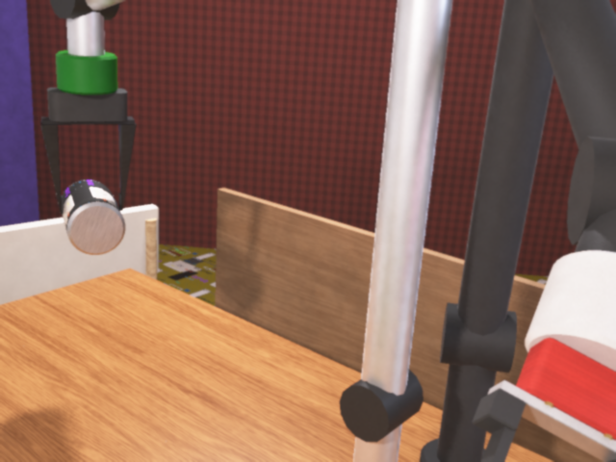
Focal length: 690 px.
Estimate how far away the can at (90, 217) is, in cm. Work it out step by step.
Physical span ~ 7.0 cm
Edge pixels: (66, 230), (116, 205)
Span in the image = sqrt((116 - 66)**2 + (230 - 205)**2) = 56 px
Distance = focal length * physical span / span in the image = 690 * 7.0 / 56 = 86.2 cm
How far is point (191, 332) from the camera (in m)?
1.19
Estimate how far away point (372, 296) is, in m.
0.64
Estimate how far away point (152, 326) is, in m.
1.21
